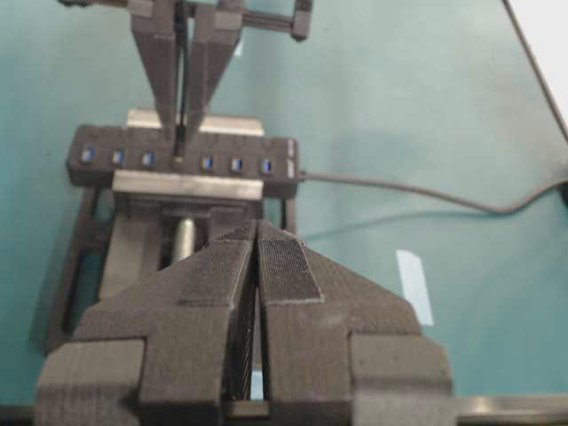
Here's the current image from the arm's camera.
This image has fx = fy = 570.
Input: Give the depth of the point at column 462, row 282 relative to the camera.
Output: Approx. 0.414 m.
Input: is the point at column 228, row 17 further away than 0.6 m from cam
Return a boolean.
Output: False
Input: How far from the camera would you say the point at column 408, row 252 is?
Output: Approx. 0.426 m.
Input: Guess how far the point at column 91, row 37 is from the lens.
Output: Approx. 0.538 m.
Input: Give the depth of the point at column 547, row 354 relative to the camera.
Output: Approx. 0.386 m.
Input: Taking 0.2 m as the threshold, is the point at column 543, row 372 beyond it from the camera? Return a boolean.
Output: True
